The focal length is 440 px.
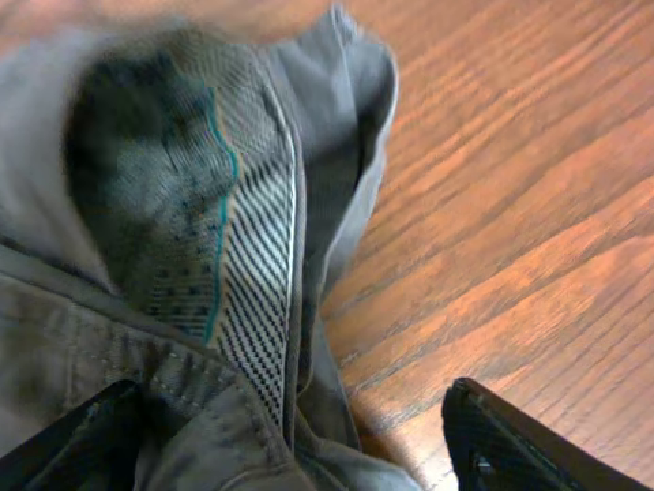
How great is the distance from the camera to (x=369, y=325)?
0.583 feet

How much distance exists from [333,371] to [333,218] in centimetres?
6.0

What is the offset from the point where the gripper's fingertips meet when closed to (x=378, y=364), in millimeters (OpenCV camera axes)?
(28, 12, 79)

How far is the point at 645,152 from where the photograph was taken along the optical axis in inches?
7.77

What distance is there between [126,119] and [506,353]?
18.0 centimetres

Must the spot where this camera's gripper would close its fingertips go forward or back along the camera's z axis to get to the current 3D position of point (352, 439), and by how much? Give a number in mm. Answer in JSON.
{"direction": "back", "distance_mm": 28}

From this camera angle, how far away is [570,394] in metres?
0.173

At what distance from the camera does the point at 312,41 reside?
0.197 metres

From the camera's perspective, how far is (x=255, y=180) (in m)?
0.166

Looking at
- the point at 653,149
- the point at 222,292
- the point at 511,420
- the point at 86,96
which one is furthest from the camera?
the point at 653,149

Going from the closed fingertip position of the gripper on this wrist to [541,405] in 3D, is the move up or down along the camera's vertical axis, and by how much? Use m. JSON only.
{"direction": "down", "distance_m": 0.027}

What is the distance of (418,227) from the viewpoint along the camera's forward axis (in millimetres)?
188

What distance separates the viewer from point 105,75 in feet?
0.570

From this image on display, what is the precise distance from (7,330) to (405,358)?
152 mm

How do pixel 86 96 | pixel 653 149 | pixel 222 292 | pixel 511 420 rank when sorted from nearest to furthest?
pixel 511 420
pixel 222 292
pixel 86 96
pixel 653 149

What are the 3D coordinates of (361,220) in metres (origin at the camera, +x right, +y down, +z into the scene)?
(0.014, -0.010, 0.185)

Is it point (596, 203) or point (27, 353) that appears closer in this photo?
point (27, 353)

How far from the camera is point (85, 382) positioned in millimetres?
151

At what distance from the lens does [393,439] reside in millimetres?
168

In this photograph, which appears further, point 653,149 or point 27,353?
point 653,149

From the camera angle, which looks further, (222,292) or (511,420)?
(222,292)

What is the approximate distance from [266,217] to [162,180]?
5.0 centimetres

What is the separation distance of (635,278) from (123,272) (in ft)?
0.667

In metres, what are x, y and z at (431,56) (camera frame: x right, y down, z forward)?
(0.048, -0.087, 0.207)

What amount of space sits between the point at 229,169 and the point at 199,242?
30 mm

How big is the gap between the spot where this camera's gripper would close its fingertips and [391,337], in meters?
0.088

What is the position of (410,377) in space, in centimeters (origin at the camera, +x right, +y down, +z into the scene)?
(3.2, 5.1, 17.3)
